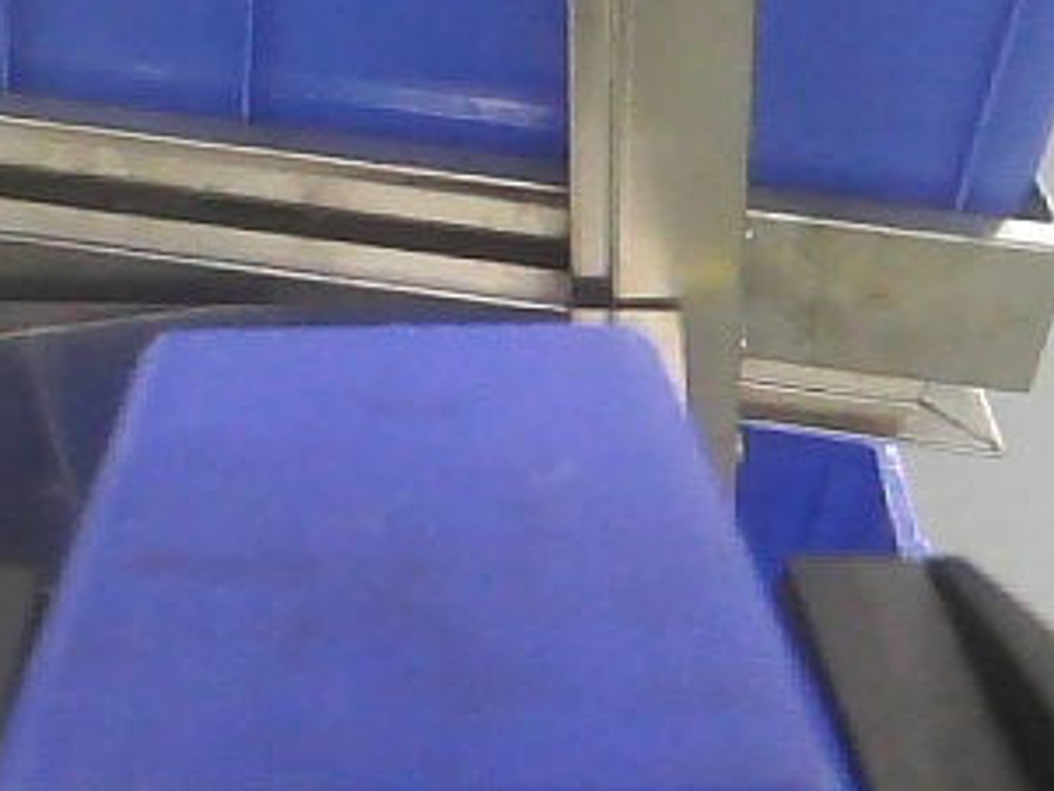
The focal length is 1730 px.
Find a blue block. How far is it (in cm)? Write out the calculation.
Pixel: (418, 782)
Edge pixels: (15, 715), (824, 715)
Apparent size = 824 − 15 = 809 px
Physical size ≈ 3.9 cm
Depth = focal length × physical size / apparent size = 1730 × 3.9 / 809 = 8.3 cm
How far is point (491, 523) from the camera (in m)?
0.10
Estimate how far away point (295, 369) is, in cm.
11.6
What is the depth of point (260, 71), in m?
0.70
